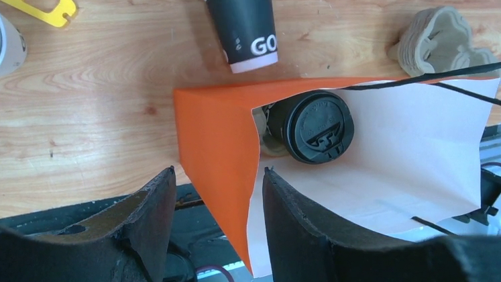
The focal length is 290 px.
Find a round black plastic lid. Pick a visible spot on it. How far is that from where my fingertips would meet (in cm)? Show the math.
Where the fingertips would meet: pixel (219, 174), depth ≈ 14.9 cm
Round black plastic lid: pixel (320, 127), depth ≈ 34.0 cm
Ahead = object depth - fingertip depth = 34.0 - 14.9 = 19.1 cm
Right of the fingertips ≈ 11.7 cm
Down from the fingertips ≈ -3.3 cm
Total distance = √(ahead² + right² + down²) = √(19.1² + 11.7² + (-3.3)²) = 22.6 cm
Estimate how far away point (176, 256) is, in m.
0.427
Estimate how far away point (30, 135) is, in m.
0.364
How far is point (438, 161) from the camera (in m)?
0.262
